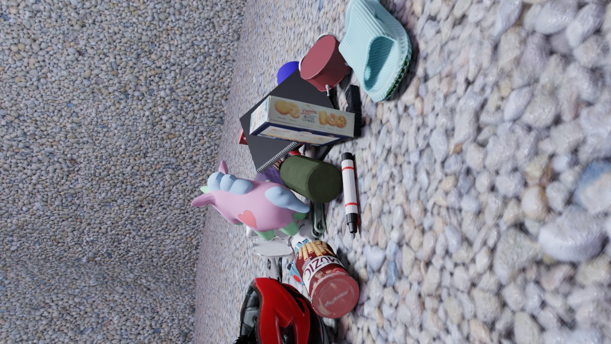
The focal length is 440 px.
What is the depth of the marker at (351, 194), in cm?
68.7
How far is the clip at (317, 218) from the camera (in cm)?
81.7
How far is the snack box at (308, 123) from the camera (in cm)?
73.4
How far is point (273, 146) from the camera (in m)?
0.88
